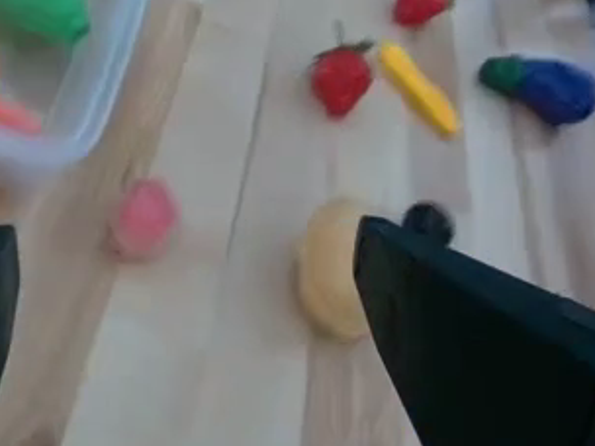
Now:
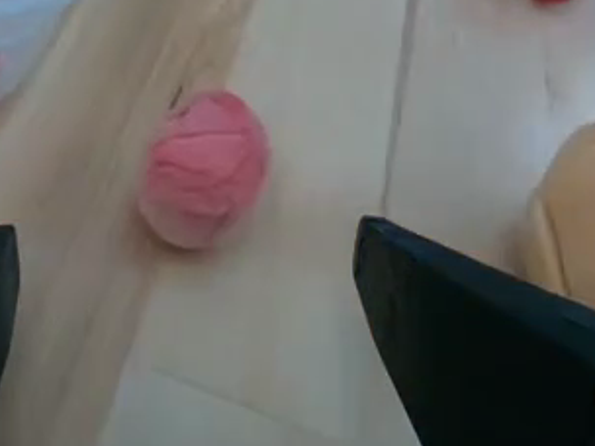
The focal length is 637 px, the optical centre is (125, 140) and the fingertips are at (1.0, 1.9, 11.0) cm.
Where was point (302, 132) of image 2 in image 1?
[192, 195]
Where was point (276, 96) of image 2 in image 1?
[180, 174]
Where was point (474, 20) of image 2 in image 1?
[292, 129]
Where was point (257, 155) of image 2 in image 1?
[170, 210]
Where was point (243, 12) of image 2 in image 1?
[162, 122]
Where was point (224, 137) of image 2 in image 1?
[155, 203]
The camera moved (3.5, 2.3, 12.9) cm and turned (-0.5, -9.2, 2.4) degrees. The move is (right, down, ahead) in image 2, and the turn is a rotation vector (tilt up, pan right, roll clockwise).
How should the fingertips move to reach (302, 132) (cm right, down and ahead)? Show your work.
In image 1: (192, 195)
Lens distortion: small
With the camera's turn undone = (192, 195) rotated by (0.5, 9.2, -2.4) degrees = (300, 186)
Disparity in y = 186 - 132 = 54 px
Pixels from centre = 186 - 140 = 46 px
Depth = (focal length * move down - pixels from centre * move ahead) / disparity = (637 * 2.3 - 46 * 12.9) / 54 = (1465.1 - 593.4) / 54 = 871.7 / 54 = 16.1 cm
Right of the camera = (x - centre x) * depth / focal length = (302 - 125) * 16.1 / 637 = 4.5 cm
Down from the camera = (y - centre y) * depth / focal length = (132 - 140) * 16.1 / 637 = -0.2 cm
From the fingertips = (right, down, depth) - fingertips = (4.5, -0.2, 16.1) - (1.0, 1.9, 11.0) = (3.5, -2.1, 5.1) cm
Would the fingertips close on that exact spot? no
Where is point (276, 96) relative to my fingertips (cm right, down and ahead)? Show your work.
In image 1: (180, 174)
Lens distortion: small
With the camera's turn undone = (180, 174) rotated by (0.5, 9.2, -2.4) degrees = (287, 165)
Disparity in y = 165 - 96 = 69 px
Pixels from centre = 165 - 140 = 25 px
Depth = (focal length * move down - pixels from centre * move ahead) / disparity = (637 * 2.3 - 25 * 12.9) / 69 = (1465.1 - 322.5) / 69 = 1142.6 / 69 = 16.6 cm
Right of the camera = (x - centre x) * depth / focal length = (276 - 125) * 16.6 / 637 = 3.9 cm
Down from the camera = (y - centre y) * depth / focal length = (96 - 140) * 16.6 / 637 = -1.1 cm
From the fingertips = (right, down, depth) - fingertips = (3.9, -1.1, 16.6) - (1.0, 1.9, 11.0) = (2.9, -3.0, 5.6) cm
Would the fingertips close on that exact spot? no
